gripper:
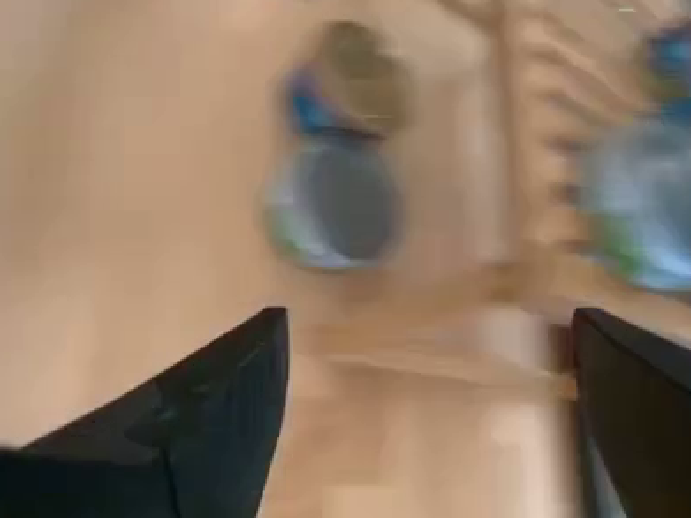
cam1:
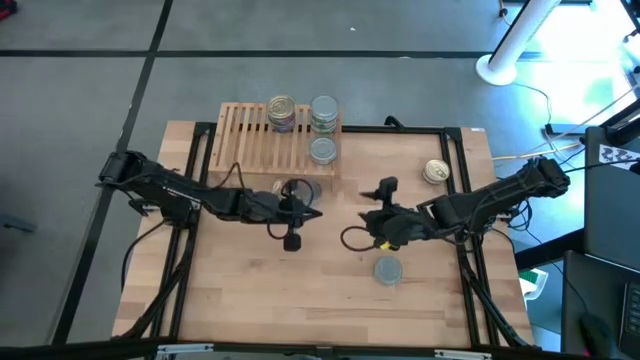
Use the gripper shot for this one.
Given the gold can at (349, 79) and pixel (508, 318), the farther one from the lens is pixel (508, 318).
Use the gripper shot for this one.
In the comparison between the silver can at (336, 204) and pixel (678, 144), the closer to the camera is pixel (678, 144).
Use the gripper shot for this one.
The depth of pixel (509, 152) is 25.4 cm.
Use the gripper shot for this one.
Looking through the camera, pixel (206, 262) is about 32.4 cm away.
